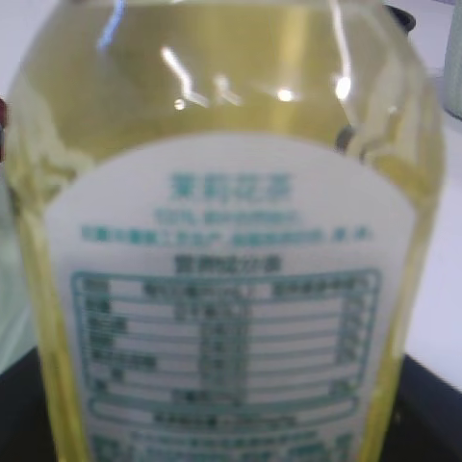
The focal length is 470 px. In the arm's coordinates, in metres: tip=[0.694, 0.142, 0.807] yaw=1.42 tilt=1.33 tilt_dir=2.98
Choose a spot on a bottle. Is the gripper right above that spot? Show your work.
Bottle: at (229, 242)
Going straight down, the gripper lands: below the image
Error right in the image: about -0.003 m
Error up in the image: about -0.037 m, after correcting for the viewing angle (in raw pixels, the point is above the landing spot)
Image right, in the arm's axes = (cos(yaw), sin(yaw)) = (cos(1.42), sin(1.42)) = (0.150, 0.989)
Image up, in the arm's axes = (-sin(yaw), cos(yaw)) = (-0.989, 0.150)
Move = error right * image right + error up * image up = -0.003 * (0.150, 0.989) + (-0.037) * (-0.989, 0.150) = (0.036, -0.009) m
Goal = tip + move = (0.694, 0.142) + (0.036, -0.009) = (0.730, 0.133) m
Distance to move = sqrt(0.036^2 + (-0.009)^2) = 0.037 m
Lined up (within 0.02 m)? 0.037 >= 0.02, so no
